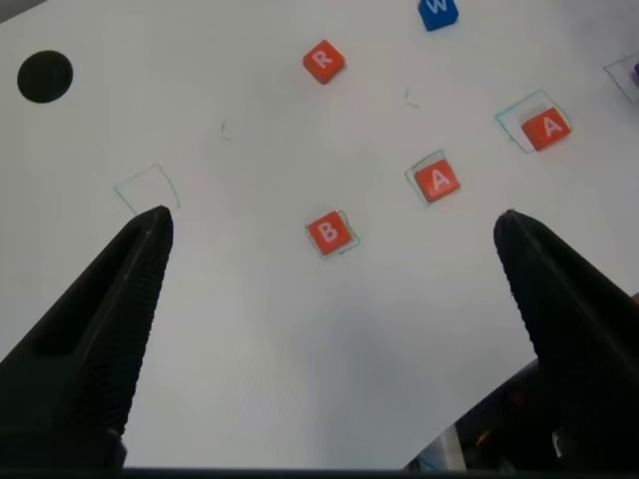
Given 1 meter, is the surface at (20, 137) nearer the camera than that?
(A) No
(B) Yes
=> (B) Yes
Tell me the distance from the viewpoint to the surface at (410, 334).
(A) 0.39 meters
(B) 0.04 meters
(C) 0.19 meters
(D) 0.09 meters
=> (A) 0.39 meters
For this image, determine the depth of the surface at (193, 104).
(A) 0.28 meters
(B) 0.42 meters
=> (B) 0.42 meters
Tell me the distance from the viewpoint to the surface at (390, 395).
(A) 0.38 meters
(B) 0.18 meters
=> (A) 0.38 meters
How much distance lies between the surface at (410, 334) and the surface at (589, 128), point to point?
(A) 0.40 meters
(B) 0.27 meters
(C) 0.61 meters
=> (B) 0.27 meters
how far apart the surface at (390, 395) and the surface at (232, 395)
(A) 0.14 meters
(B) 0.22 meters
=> (A) 0.14 meters
